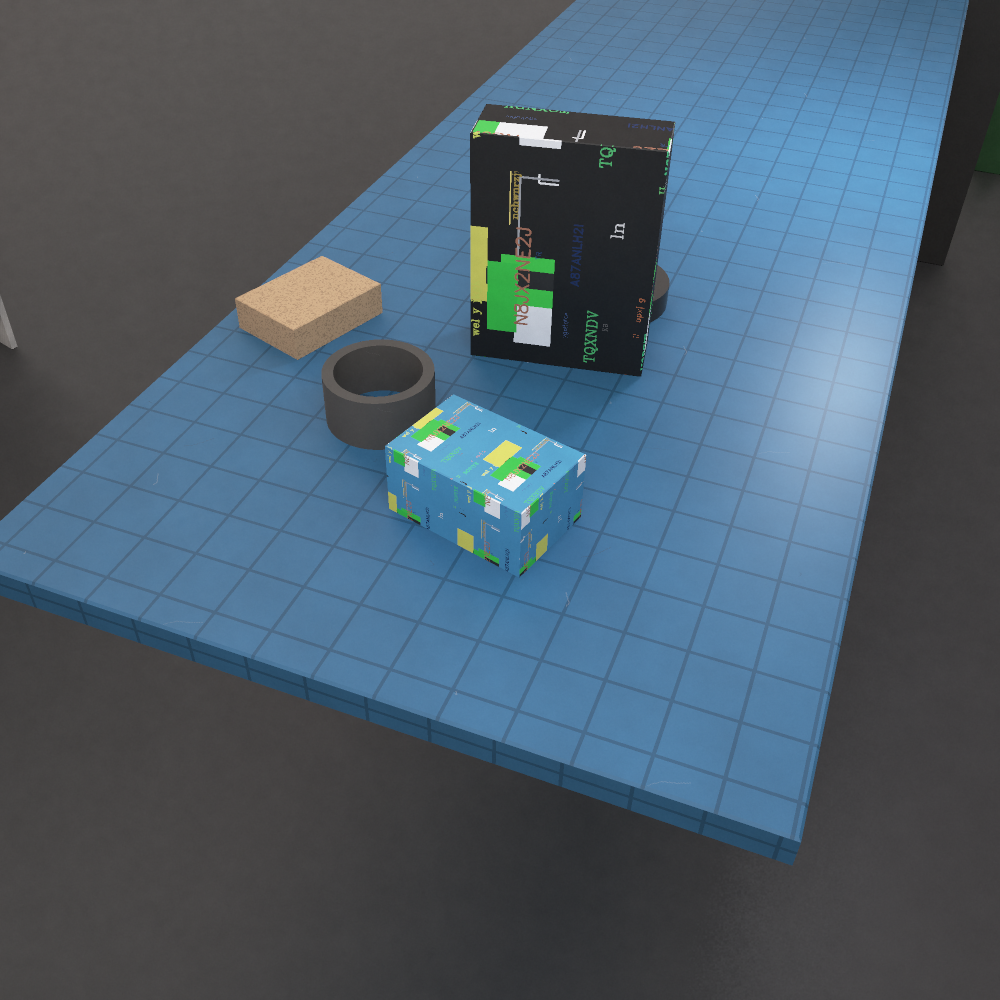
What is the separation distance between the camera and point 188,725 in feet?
5.33

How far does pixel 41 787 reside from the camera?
153.8 cm

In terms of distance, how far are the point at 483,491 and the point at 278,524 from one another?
0.574 feet

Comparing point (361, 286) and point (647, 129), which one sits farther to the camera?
point (361, 286)

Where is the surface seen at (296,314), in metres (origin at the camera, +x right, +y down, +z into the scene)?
(-0.189, -0.173, 0.998)

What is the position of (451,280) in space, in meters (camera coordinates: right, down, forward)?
(-0.050, -0.228, 1.115)

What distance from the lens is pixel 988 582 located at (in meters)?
1.88

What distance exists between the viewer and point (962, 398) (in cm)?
229.2

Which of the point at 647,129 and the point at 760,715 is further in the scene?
the point at 647,129

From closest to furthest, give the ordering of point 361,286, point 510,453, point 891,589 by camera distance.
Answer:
point 510,453
point 361,286
point 891,589

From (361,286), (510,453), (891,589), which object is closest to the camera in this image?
(510,453)

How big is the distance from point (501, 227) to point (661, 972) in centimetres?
95.7

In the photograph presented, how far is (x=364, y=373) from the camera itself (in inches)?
37.41

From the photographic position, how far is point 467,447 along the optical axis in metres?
0.80

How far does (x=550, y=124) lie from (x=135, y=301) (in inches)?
74.30

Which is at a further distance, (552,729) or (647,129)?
(647,129)

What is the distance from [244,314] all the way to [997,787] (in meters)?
1.26

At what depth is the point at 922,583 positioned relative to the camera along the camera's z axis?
6.149 ft

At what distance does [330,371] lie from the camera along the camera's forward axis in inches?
35.61

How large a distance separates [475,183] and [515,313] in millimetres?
126

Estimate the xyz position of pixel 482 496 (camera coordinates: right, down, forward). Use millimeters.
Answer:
(-13, -2, 766)

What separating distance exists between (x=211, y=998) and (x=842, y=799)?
897mm

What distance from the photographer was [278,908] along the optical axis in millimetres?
1407
